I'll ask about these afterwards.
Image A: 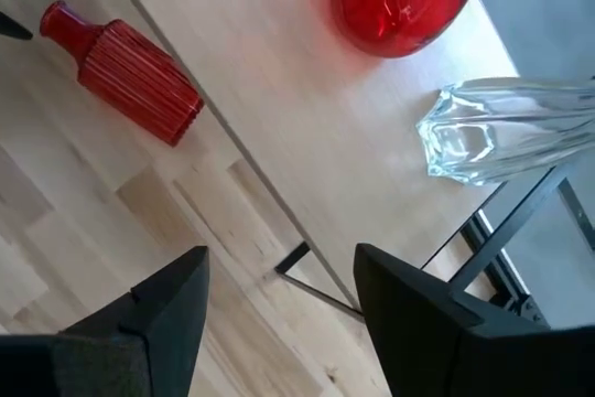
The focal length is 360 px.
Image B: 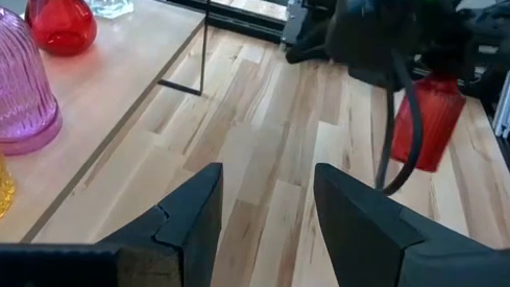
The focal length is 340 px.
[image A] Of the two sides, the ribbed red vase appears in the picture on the left.
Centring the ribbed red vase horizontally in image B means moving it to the left.
